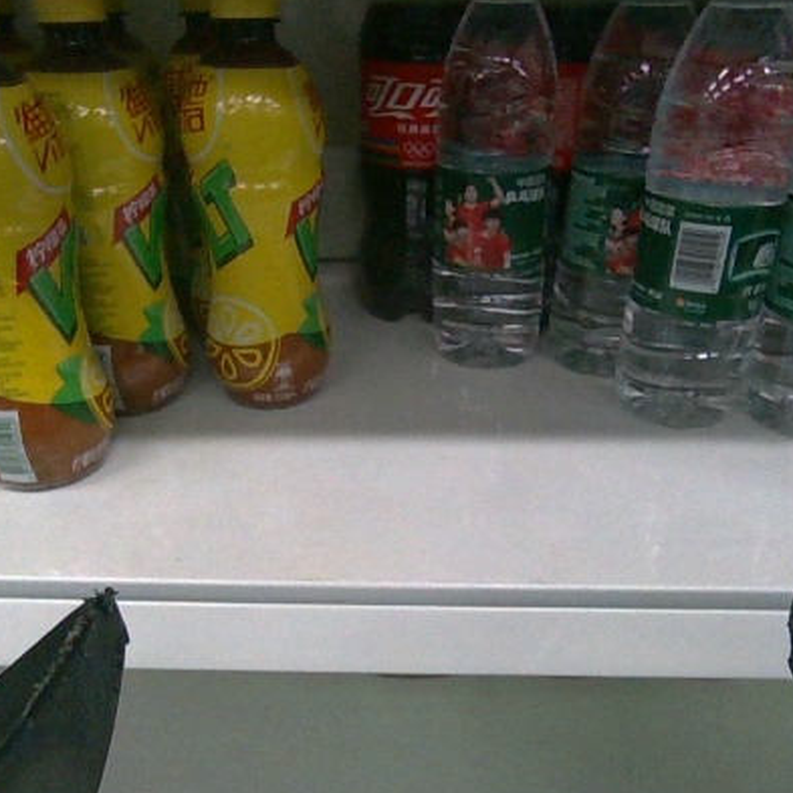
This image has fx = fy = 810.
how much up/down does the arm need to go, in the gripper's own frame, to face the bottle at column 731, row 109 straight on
Up 0.8 inches.
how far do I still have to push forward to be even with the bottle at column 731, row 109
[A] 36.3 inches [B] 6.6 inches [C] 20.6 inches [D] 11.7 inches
D
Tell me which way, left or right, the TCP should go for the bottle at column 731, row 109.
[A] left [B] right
B
